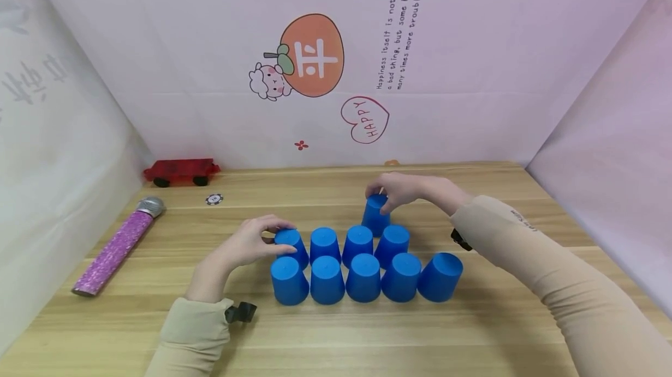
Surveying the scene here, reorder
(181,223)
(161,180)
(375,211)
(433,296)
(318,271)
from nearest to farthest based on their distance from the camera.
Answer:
1. (318,271)
2. (433,296)
3. (375,211)
4. (181,223)
5. (161,180)

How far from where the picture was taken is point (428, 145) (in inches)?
26.84

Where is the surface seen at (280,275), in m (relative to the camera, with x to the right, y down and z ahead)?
(-0.082, 0.144, 0.383)

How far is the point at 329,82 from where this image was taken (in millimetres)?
545

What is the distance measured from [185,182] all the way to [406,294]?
0.586 m

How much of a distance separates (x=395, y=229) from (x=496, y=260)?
15.3cm

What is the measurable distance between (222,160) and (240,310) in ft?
1.514

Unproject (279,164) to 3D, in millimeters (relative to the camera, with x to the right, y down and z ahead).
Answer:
(-157, -75, 713)

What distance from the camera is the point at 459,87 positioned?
1.827 feet

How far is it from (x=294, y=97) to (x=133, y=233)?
451 millimetres

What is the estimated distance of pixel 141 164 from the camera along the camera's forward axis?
65.5cm

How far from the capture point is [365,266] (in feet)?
1.278

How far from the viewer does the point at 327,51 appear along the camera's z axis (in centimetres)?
49.9

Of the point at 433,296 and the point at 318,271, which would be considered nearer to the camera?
the point at 318,271

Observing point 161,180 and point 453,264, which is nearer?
point 453,264

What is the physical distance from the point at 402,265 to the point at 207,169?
0.535 m

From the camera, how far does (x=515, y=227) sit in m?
0.298

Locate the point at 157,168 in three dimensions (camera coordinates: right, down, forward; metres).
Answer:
(-0.463, -0.058, 0.663)

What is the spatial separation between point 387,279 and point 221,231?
35.4 cm

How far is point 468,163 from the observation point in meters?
0.727

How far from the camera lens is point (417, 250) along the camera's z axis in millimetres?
514

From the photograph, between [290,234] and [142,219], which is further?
[142,219]

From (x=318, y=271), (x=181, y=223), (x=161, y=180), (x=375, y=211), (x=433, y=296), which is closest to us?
(x=318, y=271)
